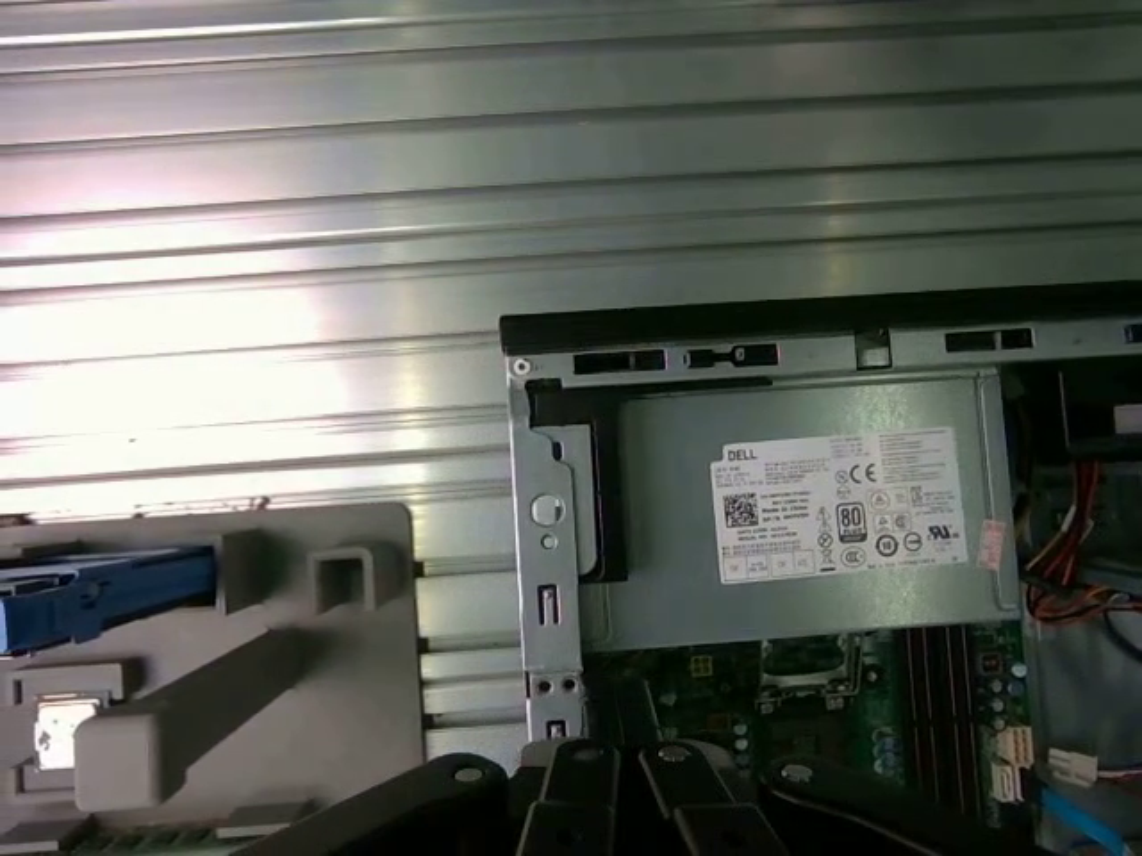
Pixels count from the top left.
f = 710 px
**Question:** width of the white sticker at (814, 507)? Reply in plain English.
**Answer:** The width across the white sticker at (814, 507) works out to 4.2 cm.

